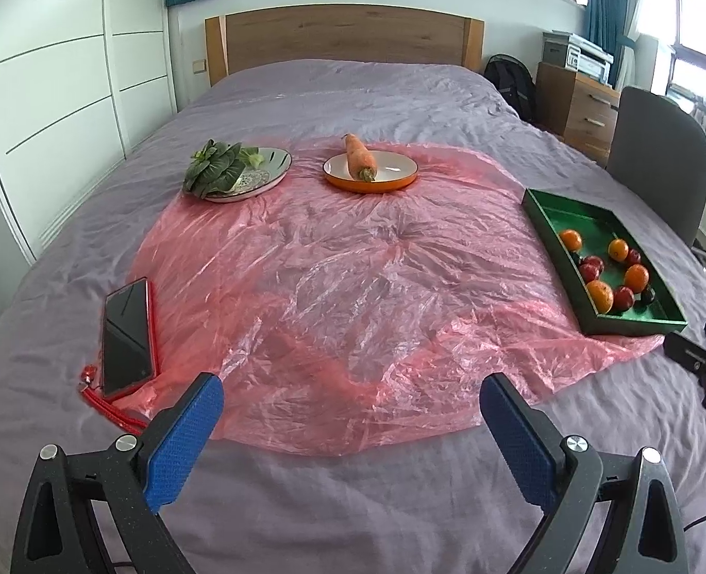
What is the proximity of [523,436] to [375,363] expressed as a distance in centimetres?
18.9

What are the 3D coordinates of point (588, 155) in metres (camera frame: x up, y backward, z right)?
(0.801, -1.421, 1.451)

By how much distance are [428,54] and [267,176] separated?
4.802 feet

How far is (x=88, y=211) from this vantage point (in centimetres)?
47.8

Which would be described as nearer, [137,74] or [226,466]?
[226,466]

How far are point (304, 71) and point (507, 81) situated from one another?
1127mm

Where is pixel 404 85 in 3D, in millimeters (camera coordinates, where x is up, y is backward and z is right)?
(847, -1128, 219)

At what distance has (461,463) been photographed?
20.3cm

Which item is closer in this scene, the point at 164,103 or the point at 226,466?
the point at 226,466

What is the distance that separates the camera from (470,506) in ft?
0.582

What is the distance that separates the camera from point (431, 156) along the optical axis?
0.580 meters

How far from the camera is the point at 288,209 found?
45.4 cm

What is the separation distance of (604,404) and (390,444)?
0.221 m

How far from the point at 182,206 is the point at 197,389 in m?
0.461

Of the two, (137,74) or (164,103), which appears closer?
(137,74)

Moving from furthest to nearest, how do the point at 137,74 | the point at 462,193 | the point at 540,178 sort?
the point at 137,74
the point at 540,178
the point at 462,193

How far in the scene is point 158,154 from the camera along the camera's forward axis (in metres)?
0.655

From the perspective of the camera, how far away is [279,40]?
1285mm

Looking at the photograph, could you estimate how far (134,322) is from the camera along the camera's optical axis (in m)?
0.291

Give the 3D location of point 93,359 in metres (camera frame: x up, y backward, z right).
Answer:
(-0.082, -0.260, -0.292)

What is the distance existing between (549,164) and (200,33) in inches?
73.79

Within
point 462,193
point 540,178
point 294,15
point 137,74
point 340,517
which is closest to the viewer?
point 340,517

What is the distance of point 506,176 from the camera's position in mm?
519
